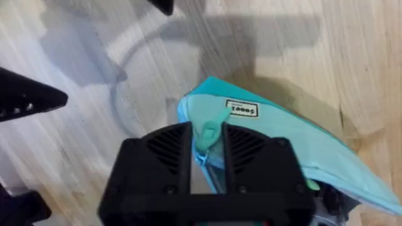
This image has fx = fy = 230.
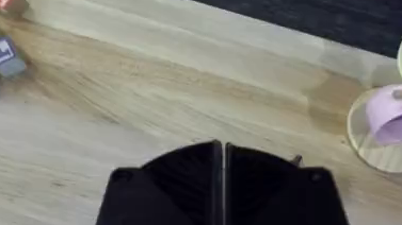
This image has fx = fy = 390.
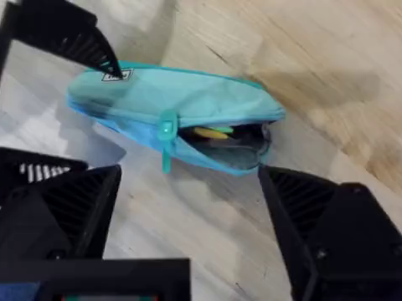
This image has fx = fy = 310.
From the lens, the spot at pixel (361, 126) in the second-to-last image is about 44.0 cm away.
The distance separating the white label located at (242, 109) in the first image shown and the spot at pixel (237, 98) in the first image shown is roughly 1.3 cm.
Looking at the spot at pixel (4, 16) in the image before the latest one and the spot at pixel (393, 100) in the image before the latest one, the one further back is the spot at pixel (4, 16) in the image before the latest one.
